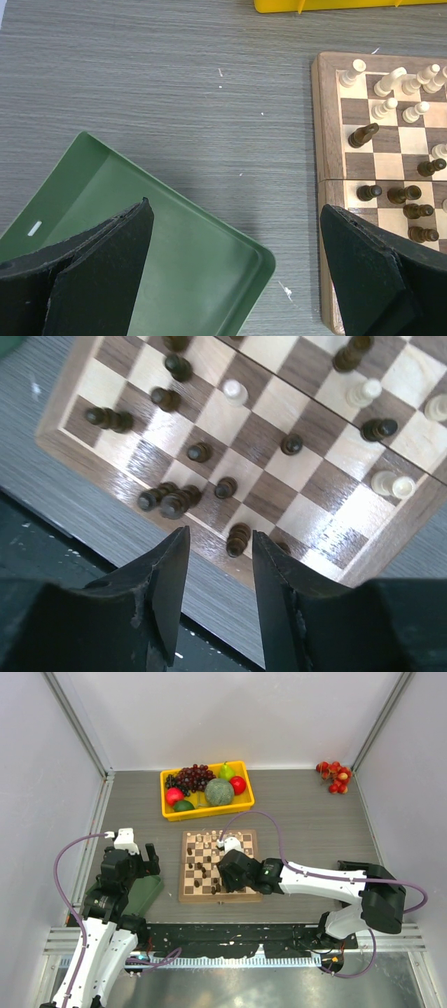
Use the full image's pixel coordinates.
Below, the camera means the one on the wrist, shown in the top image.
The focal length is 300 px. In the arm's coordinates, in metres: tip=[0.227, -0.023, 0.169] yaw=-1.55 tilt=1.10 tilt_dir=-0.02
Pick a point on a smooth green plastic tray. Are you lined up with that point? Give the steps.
Smooth green plastic tray: pixel (192, 287)
Spot straight below the gripper: (229, 223)
Error right in the picture ≈ -0.034 m
Error up in the picture ≈ -0.058 m
Picture right, in the arm's axes = (cos(yaw), sin(yaw)) = (cos(-1.55), sin(-1.55)) = (0.021, -1.000)
Picture up, in the arm's axes = (-sin(yaw), cos(yaw)) = (1.000, 0.021)
Move = error right × picture right + error up × picture up = -0.034 × (0.021, -1.000) + (-0.058) × (1.000, 0.021) = (-0.059, 0.033) m
Target = tip + move = (0.227, -0.023) + (-0.059, 0.033) = (0.168, 0.010) m
Distance to move = √((-0.059)² + 0.033²) = 0.068 m
Lined up (within 0.02 m)? 0.068 ≥ 0.02, so no
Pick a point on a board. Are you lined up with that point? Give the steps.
Board: pixel (327, 118)
Spot straight below the gripper: (229, 223)
Error right in the picture ≈ 0.101 m
Error up in the picture ≈ 0.107 m
Picture right, in the arm's axes = (cos(yaw), sin(yaw)) = (cos(-1.55), sin(-1.55)) = (0.021, -1.000)
Picture up, in the arm's axes = (-sin(yaw), cos(yaw)) = (1.000, 0.021)
Move = error right × picture right + error up × picture up = 0.101 × (0.021, -1.000) + 0.107 × (1.000, 0.021) = (0.109, -0.099) m
Target = tip + move = (0.227, -0.023) + (0.109, -0.099) = (0.336, -0.122) m
Distance to move = √(0.109² + (-0.099)²) = 0.147 m
Lined up (within 0.02 m)? 0.147 ≥ 0.02, so no
